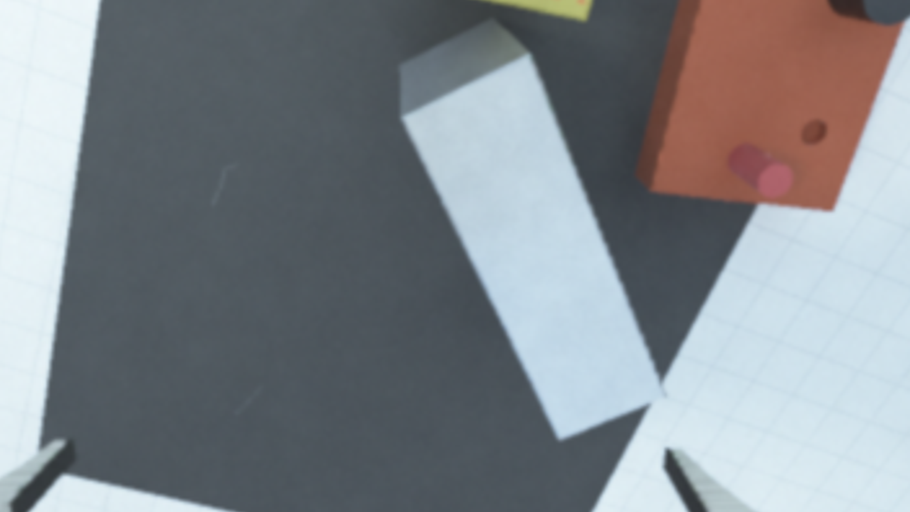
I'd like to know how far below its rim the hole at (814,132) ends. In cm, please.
0.5 cm
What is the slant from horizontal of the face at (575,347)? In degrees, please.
0°
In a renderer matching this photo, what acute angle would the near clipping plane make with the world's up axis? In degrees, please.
68°
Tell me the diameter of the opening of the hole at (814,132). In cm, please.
0.9 cm
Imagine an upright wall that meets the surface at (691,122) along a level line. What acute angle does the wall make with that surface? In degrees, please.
90°
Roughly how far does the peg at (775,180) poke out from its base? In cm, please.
2.7 cm
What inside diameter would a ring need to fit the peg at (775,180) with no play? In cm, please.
1.1 cm
